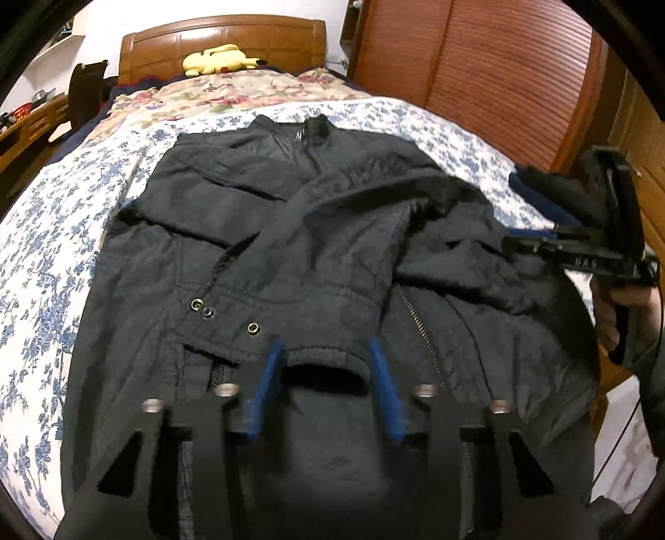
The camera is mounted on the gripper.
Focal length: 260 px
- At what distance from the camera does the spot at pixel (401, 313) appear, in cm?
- 15.9 cm.
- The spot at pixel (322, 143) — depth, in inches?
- 15.1 in.
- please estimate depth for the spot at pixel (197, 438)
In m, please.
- 0.053 m.
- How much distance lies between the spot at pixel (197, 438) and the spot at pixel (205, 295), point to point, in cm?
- 10.9 cm.
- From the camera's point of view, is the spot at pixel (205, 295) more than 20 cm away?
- No.
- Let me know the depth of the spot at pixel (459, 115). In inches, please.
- 27.1 in.
